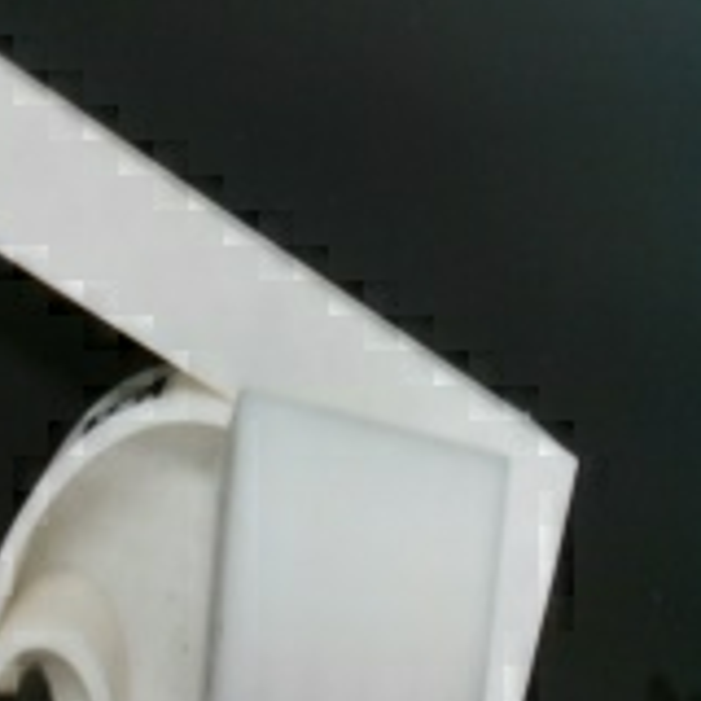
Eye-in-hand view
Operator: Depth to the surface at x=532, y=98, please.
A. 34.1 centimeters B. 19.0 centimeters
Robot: B. 19.0 centimeters
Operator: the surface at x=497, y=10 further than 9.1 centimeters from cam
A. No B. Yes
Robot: B. Yes
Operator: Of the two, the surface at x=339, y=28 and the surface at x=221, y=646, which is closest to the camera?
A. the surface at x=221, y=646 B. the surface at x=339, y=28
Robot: A. the surface at x=221, y=646
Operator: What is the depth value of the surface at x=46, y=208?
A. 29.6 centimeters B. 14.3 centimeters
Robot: B. 14.3 centimeters
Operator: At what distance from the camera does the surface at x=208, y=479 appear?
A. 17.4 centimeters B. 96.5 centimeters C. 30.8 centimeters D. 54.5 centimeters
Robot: A. 17.4 centimeters
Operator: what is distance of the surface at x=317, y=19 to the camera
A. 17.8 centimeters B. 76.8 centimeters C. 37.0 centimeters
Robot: A. 17.8 centimeters
